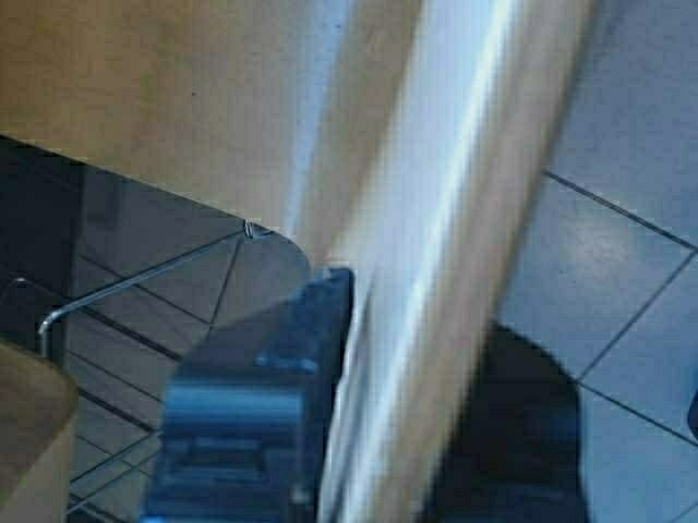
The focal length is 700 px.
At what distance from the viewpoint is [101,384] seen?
4.446 ft

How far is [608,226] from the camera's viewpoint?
0.89 metres

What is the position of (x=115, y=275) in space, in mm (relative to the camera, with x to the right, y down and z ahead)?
(-459, 54, 1197)

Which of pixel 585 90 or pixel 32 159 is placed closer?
pixel 585 90

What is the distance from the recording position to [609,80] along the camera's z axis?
2.600ft

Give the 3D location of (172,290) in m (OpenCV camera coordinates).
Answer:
(-0.348, 0.077, 1.159)

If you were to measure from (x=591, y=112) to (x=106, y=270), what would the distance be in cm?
81.8

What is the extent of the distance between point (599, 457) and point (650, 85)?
62.1 centimetres

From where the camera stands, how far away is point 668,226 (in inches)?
34.35

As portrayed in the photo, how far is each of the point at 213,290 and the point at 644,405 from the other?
2.256ft

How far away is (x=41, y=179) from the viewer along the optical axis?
1101 millimetres

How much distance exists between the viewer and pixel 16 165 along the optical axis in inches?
43.24

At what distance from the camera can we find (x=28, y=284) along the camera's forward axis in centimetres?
125.2

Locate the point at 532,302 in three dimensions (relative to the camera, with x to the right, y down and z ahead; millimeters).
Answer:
(209, 82, 986)

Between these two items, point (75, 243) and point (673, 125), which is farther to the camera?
point (75, 243)

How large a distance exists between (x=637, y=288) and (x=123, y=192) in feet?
2.49

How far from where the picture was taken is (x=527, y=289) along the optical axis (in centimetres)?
97.6

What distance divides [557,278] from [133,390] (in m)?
0.85

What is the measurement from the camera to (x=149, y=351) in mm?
1262

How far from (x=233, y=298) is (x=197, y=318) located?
0.316 ft
